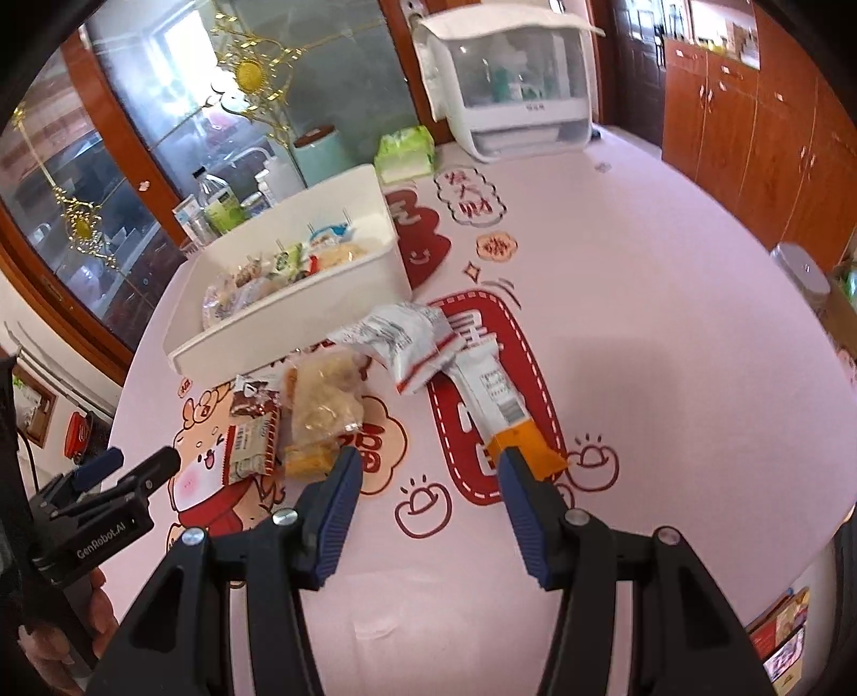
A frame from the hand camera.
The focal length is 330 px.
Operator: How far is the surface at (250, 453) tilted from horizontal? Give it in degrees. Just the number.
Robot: 11
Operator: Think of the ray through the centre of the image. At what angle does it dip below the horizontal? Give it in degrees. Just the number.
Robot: 52
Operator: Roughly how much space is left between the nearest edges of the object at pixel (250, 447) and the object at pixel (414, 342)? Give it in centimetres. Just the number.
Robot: 9
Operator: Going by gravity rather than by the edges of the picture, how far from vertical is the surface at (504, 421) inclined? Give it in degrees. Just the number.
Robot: 86
